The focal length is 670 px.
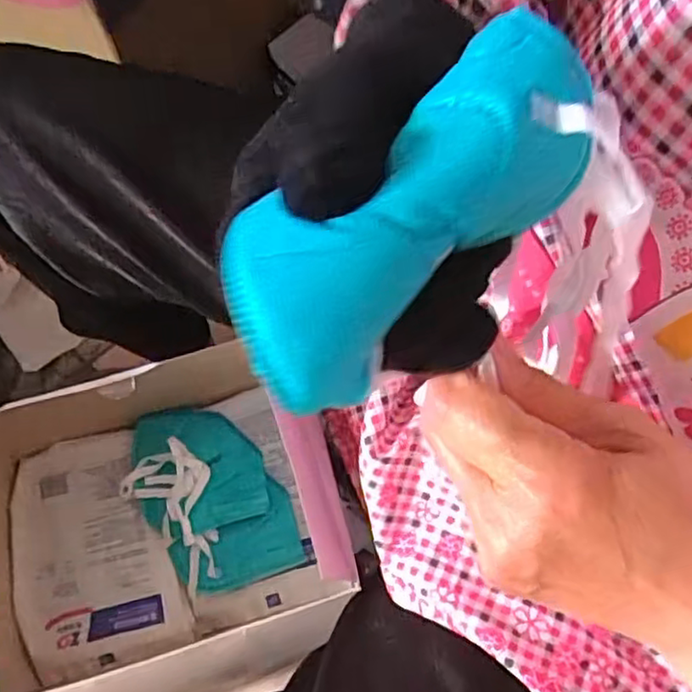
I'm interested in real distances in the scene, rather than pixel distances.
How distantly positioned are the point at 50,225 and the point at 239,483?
0.24m

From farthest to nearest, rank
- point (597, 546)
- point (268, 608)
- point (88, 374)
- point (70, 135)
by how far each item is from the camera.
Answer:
point (88, 374) > point (268, 608) > point (70, 135) > point (597, 546)

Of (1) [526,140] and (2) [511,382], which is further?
(2) [511,382]

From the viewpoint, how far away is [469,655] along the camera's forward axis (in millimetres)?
342

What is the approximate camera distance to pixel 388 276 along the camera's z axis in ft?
0.57

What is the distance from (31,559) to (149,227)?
310mm

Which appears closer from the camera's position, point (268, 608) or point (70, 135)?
point (70, 135)

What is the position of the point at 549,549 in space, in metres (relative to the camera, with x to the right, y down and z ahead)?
(0.061, 0.062, 0.201)

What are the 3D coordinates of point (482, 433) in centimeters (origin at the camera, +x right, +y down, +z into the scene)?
(4.2, 2.7, 20.8)

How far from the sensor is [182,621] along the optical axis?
1.729 ft

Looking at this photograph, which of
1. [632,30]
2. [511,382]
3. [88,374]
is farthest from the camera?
[88,374]

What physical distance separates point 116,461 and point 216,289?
8.30 inches

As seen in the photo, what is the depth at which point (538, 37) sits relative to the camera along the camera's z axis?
0.604 feet

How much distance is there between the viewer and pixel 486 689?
32.8cm

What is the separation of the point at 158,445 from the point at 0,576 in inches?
6.37

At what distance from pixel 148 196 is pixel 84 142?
4.6cm

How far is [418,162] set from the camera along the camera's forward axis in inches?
7.09

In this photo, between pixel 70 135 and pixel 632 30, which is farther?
pixel 70 135

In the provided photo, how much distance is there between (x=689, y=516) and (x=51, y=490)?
516mm

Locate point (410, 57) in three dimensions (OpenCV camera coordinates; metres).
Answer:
(0.022, -0.099, 0.235)

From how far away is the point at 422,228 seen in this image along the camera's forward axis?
0.565 feet

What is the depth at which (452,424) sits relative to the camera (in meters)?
0.22

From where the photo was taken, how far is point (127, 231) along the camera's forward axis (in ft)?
1.40
